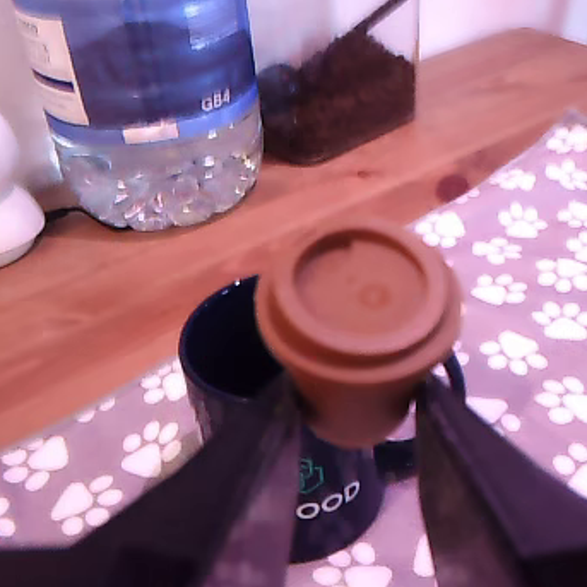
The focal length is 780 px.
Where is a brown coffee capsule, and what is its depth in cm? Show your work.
Position in the image: (360, 303)
Edges: (285, 369), (455, 281)
Apparent span = sqrt((455 - 285)**2 + (369 - 281)**2) = 191 px
Physical span ~ 2.7 cm
Depth = focal length * physical span / apparent span = 780 * 2.7 / 191 = 11.0 cm
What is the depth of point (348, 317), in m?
0.11
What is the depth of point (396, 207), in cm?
57.2
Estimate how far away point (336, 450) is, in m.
0.30
